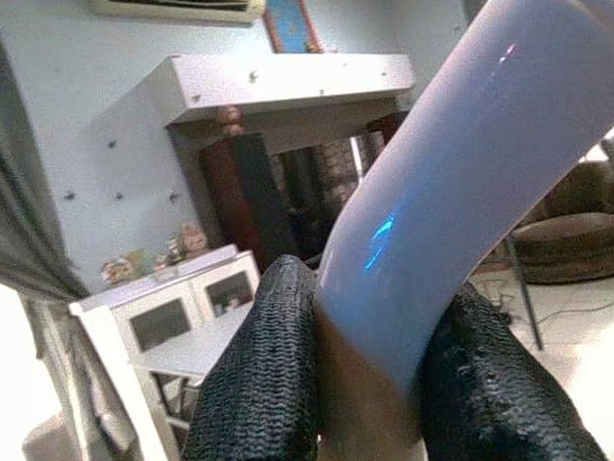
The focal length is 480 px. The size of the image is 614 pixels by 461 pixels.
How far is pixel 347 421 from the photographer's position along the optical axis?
0.256ft

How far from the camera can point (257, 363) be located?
64 millimetres

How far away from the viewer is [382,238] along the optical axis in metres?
0.071

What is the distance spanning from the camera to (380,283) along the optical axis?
71 millimetres

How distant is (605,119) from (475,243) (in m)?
0.025

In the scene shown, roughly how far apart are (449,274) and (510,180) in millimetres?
16

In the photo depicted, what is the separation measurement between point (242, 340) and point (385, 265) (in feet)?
0.080

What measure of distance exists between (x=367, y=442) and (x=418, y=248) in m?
0.035

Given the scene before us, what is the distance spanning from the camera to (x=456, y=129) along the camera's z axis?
6.7 cm

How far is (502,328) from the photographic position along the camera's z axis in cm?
7.3

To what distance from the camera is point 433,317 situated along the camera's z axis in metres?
0.071

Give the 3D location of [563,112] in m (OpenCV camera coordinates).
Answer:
(0.035, -0.016, 0.065)

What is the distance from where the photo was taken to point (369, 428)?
0.077 meters

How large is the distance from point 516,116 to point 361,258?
0.097 feet

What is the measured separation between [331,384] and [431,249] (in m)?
0.028

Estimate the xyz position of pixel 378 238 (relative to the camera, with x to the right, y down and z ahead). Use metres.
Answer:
(0.011, 0.001, 0.071)

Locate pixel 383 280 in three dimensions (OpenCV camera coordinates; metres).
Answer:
(0.011, 0.007, 0.071)

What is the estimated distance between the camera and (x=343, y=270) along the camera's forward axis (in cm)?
7.5
